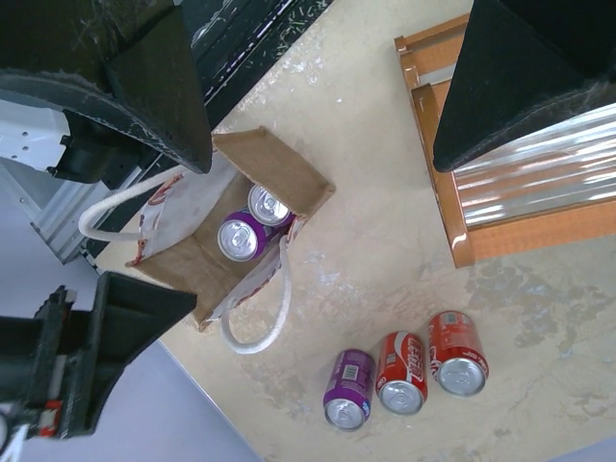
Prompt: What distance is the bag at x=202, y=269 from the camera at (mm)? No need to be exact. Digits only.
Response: 541

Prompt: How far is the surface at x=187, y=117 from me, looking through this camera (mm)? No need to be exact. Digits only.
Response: 112

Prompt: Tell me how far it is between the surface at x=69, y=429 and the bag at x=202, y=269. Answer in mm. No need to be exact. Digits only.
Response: 336

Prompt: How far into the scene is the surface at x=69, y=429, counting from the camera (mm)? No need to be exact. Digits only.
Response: 210

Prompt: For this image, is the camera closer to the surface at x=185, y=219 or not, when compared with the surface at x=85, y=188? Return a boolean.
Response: true

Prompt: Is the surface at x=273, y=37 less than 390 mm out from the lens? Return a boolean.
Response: false

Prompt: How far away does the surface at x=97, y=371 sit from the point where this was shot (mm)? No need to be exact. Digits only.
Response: 236

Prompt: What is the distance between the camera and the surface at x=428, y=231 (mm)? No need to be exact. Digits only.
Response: 512

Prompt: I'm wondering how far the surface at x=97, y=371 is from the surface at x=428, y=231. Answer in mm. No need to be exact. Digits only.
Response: 419

